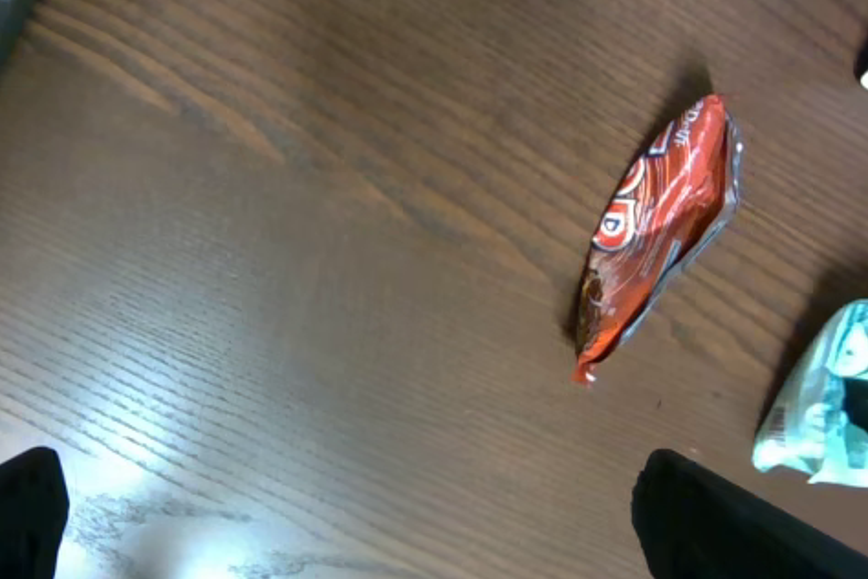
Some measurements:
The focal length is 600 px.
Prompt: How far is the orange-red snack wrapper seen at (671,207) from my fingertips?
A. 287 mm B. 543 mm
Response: A. 287 mm

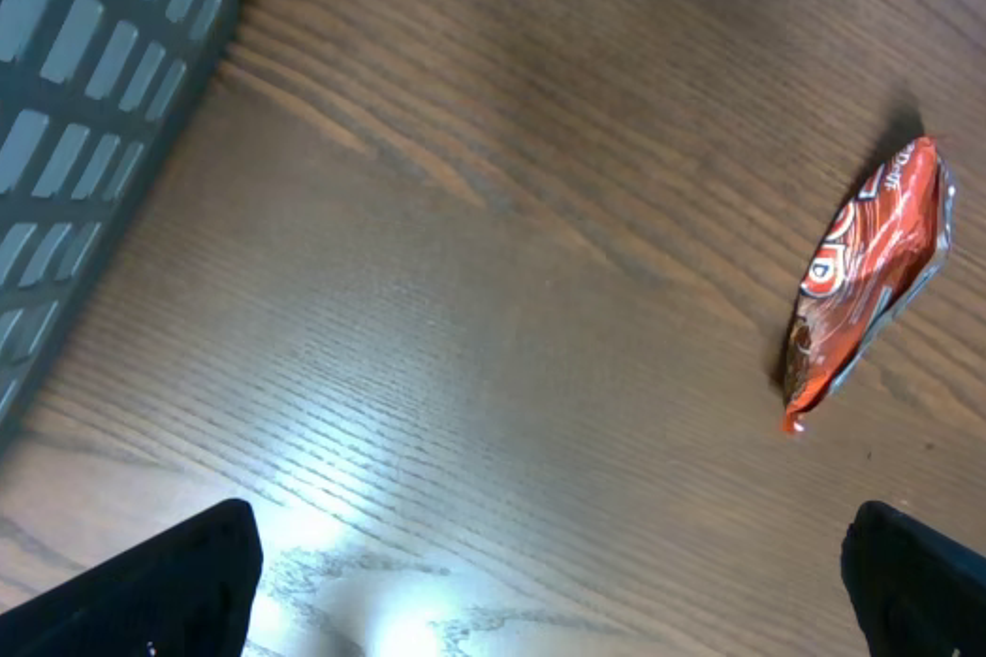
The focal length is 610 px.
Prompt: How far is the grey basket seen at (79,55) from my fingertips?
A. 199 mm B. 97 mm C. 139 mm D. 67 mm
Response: A. 199 mm

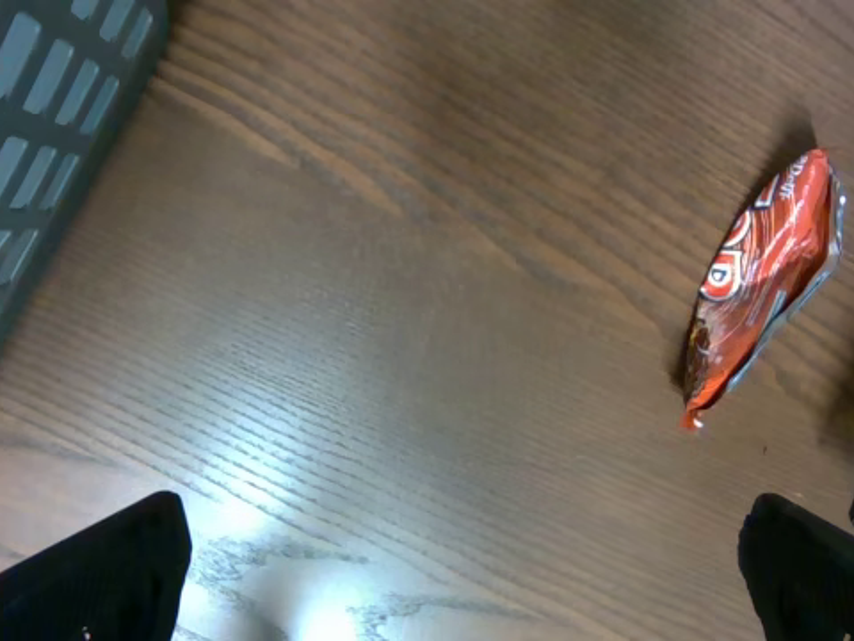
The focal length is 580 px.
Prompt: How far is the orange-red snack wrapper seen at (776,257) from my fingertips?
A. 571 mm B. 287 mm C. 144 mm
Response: B. 287 mm

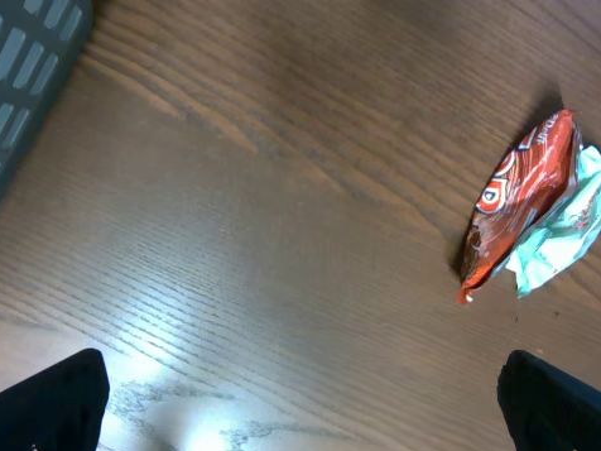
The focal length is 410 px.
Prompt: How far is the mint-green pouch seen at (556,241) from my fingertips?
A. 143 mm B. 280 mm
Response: B. 280 mm

